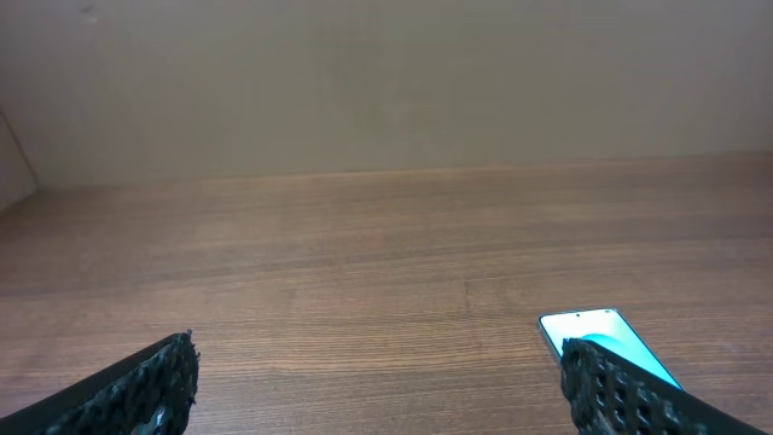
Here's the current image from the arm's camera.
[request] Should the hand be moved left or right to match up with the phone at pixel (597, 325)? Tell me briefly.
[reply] From what I can see, right.
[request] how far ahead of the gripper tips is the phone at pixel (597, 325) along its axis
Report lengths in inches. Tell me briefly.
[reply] Roughly 6.9 inches ahead of the tips.
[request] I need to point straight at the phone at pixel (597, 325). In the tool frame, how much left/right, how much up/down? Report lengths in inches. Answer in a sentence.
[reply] It's 6.7 inches right and 5.7 inches down in the gripper's frame.
